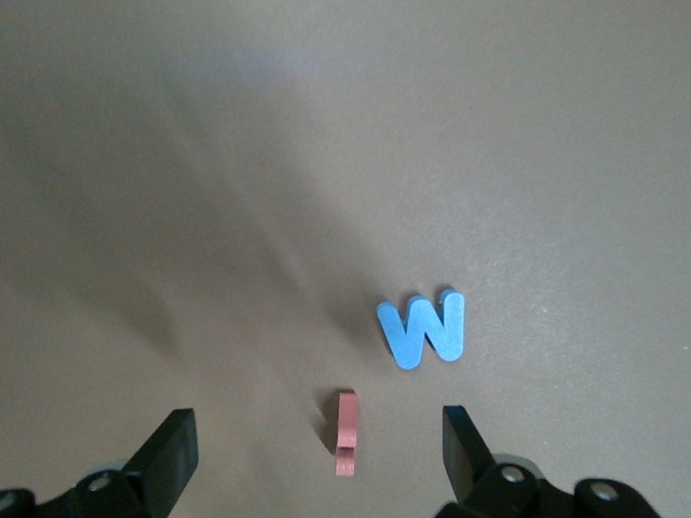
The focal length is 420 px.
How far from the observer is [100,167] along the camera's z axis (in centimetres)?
18.2

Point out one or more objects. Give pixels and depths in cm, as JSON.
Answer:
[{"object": "small red letter", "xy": [346, 432], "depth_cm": 19.0}]

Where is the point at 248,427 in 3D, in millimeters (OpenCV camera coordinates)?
(-48, 82, 203)

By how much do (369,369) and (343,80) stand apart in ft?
0.43

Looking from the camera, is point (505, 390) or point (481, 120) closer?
point (481, 120)

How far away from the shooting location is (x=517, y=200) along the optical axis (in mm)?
188

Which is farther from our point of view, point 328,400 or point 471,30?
point 328,400

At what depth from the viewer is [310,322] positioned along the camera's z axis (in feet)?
0.64

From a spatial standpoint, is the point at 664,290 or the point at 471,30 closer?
the point at 471,30

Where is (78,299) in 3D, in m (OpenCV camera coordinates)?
(-0.124, 0.018, 0.191)

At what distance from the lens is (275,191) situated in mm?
185

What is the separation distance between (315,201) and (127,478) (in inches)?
4.81

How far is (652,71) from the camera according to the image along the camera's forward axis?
0.592 ft

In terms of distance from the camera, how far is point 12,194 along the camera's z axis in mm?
183

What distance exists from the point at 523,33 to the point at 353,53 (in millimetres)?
73

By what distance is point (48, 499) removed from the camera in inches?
8.10

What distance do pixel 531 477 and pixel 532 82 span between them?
15.7 cm

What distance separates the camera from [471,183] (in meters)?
0.19
